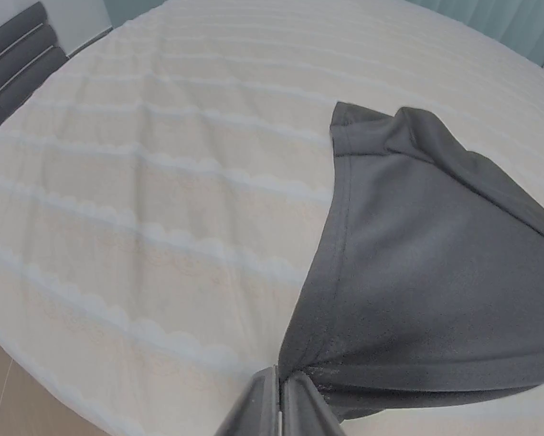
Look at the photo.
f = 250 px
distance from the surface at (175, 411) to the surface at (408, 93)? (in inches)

Around 18 inches.

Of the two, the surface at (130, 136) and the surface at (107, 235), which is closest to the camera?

The nearer one is the surface at (107, 235).

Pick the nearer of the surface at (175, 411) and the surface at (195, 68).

Pretty sure it's the surface at (175, 411).

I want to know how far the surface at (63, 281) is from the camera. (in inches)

Somewhere near 7 inches.

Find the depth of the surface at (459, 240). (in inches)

7 inches from the camera.

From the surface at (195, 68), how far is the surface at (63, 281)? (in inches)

About 13 inches apart.

